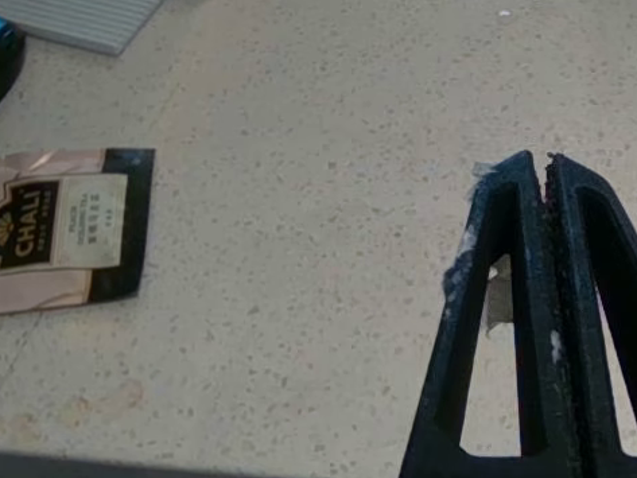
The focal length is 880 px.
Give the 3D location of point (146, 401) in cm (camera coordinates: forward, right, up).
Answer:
(38.3, -7.0, -6.8)

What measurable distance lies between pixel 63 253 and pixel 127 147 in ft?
0.220

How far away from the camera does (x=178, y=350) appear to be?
0.395m

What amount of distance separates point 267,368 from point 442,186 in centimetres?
12.3

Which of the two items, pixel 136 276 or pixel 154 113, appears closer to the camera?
pixel 136 276

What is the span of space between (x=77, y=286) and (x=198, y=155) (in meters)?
0.089

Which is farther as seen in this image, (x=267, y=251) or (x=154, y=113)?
(x=154, y=113)

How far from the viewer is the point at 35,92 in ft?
1.635

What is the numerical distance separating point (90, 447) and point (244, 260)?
0.340 feet

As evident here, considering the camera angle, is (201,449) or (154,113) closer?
(201,449)

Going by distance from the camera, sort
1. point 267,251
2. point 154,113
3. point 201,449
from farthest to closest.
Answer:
point 154,113, point 267,251, point 201,449

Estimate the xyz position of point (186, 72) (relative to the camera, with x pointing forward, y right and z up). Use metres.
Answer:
(0.495, -0.070, 0.093)

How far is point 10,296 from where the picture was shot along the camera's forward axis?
0.422m

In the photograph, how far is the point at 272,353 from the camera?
386 mm

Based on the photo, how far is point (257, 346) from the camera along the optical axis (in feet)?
1.278

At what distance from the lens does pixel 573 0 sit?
0.492 meters

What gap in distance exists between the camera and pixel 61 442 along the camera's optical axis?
380 millimetres

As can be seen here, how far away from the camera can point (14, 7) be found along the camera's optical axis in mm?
532

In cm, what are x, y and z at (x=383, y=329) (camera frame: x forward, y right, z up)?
(38.4, 3.0, -3.9)

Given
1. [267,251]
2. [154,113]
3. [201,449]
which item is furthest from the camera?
[154,113]

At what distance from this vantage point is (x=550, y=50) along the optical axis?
46.9cm

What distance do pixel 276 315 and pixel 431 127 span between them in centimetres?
13.1

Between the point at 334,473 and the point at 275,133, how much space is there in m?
0.185
